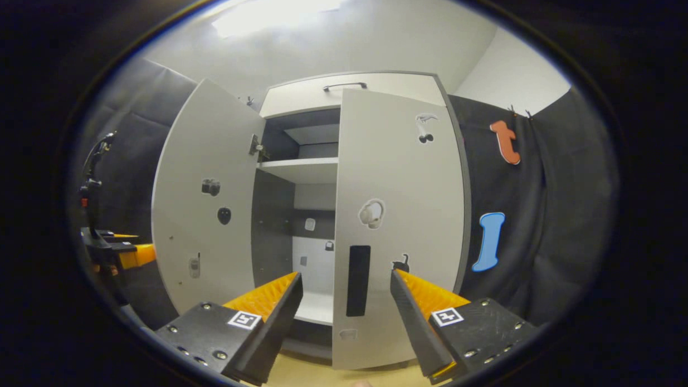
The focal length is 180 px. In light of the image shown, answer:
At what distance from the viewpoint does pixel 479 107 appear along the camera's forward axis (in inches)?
22.40

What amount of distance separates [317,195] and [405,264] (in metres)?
0.423

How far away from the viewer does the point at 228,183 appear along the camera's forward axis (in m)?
0.278

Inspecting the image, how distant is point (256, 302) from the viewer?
86 mm

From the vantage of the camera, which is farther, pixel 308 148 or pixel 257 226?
pixel 308 148

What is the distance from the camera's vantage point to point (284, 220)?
0.543 meters

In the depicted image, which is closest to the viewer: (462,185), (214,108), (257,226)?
(214,108)

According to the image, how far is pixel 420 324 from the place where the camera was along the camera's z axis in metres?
0.064

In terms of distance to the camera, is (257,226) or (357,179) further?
(257,226)

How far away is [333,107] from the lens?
1.196 ft

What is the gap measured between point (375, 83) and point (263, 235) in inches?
20.41

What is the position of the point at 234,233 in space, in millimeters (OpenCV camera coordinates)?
(-215, 87, 292)

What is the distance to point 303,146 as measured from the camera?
0.628m

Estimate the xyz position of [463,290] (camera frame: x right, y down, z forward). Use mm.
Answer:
(558, 502, 567)

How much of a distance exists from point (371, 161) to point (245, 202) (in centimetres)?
27.0

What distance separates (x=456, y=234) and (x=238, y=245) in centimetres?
43.5

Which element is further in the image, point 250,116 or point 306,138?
point 306,138

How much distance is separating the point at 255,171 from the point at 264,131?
0.121 meters

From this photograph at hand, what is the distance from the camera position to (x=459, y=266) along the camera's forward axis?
0.913ft

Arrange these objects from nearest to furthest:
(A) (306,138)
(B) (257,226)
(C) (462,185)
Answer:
(C) (462,185) → (B) (257,226) → (A) (306,138)

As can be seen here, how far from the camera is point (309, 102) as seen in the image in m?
0.366

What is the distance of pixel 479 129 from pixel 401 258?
2.386ft

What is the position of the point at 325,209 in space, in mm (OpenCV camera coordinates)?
(-67, 62, 618)
